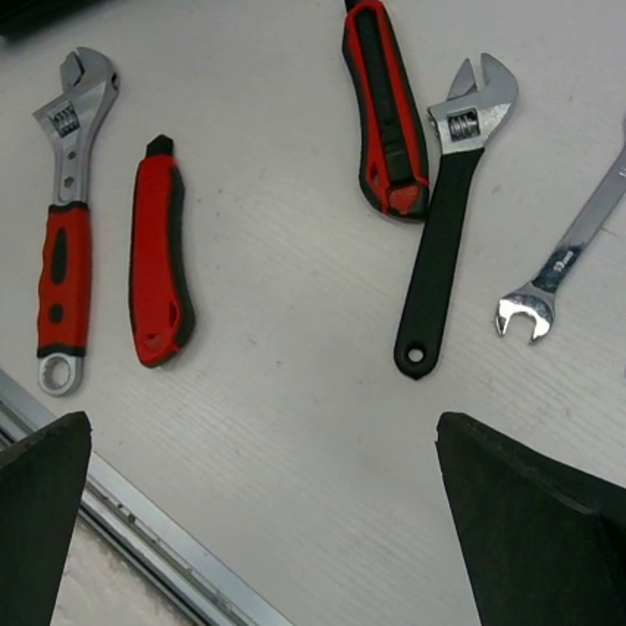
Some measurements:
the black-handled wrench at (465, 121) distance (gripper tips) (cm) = 26
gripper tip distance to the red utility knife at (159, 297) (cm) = 22
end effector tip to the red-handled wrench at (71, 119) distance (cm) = 35
